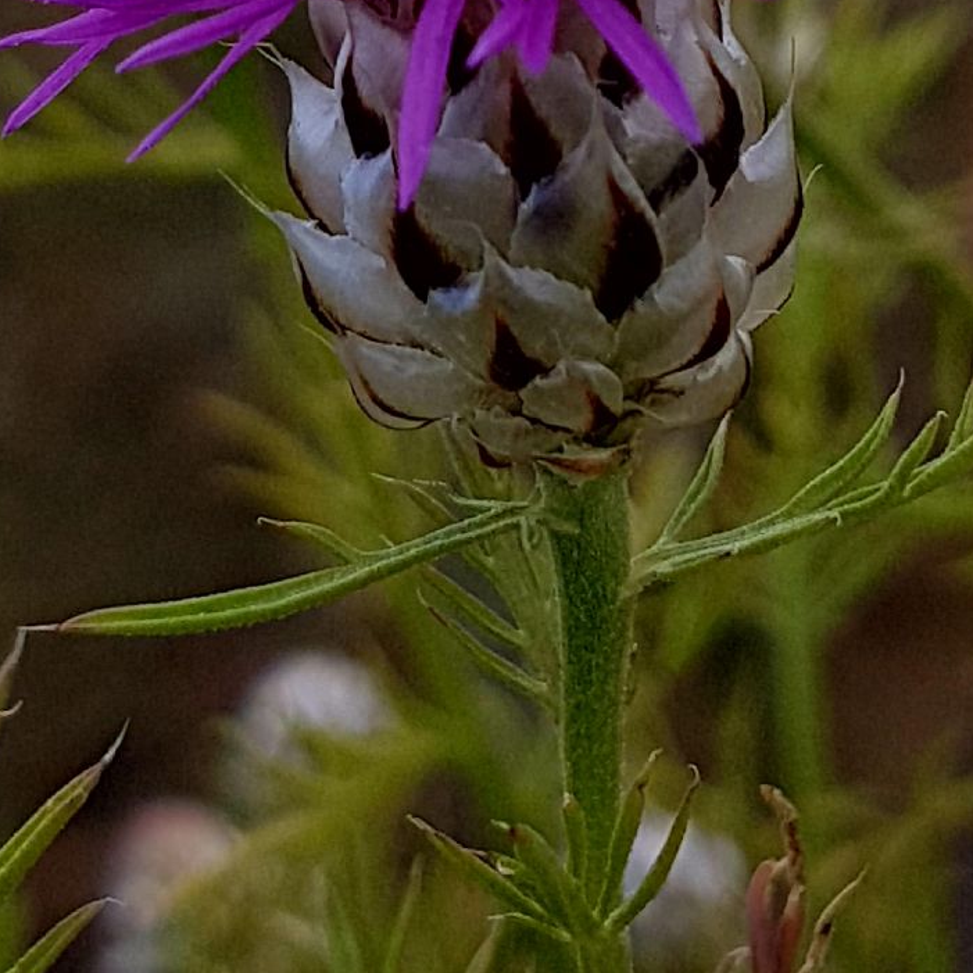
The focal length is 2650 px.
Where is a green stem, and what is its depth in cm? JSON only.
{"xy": [597, 755], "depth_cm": 10.8}
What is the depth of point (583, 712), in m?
0.107
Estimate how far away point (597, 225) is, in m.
0.102
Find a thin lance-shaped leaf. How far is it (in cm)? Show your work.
Location: (293, 586)
Edges: (61, 629), (525, 519)
Apparent size = sqrt((525 - 61)^2 + (629 - 519)^2) = 477 px
Real size: about 1.7 cm
Distance = focal length * real size / apparent size = 2650 * 1.7 / 477 = 9.4 cm
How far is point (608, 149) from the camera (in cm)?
10.1
